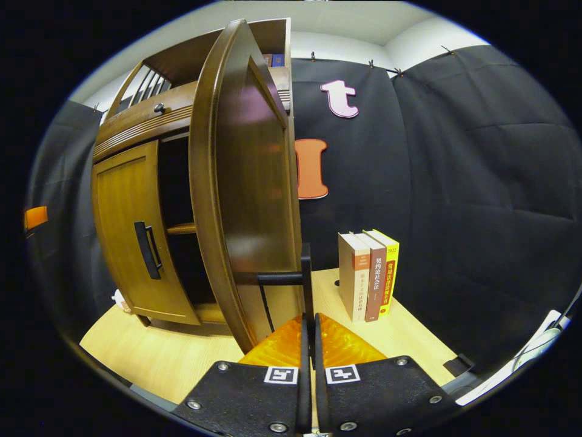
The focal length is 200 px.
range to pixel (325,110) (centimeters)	87.3
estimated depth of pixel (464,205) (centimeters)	59.8
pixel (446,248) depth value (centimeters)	71.1
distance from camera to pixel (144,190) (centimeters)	33.5
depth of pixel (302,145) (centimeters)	88.2
